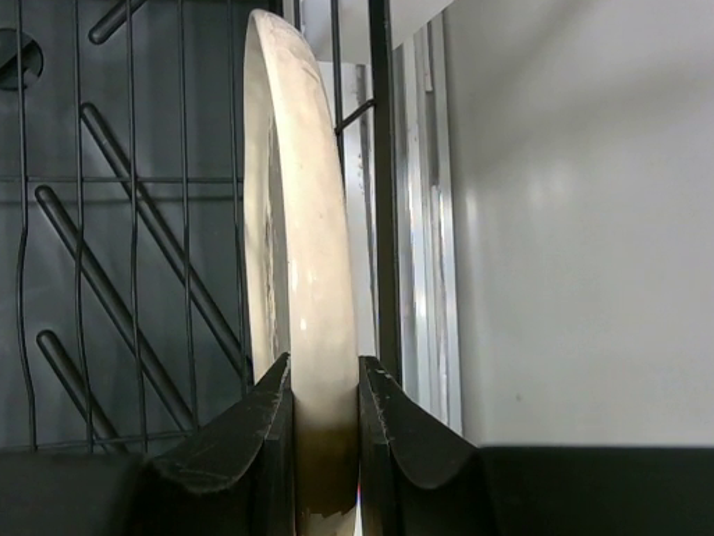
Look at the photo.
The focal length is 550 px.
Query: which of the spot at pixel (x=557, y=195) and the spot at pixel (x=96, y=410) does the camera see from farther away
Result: I think the spot at pixel (x=557, y=195).
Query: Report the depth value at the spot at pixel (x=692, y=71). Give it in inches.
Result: It's 10.4 inches away.
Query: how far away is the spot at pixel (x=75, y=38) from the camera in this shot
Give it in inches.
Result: 11.7 inches from the camera.
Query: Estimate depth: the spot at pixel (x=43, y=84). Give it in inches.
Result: Depth: 11.6 inches.
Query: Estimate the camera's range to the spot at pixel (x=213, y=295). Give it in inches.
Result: About 12.4 inches.
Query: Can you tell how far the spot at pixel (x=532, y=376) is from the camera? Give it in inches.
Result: It's 14.8 inches away.
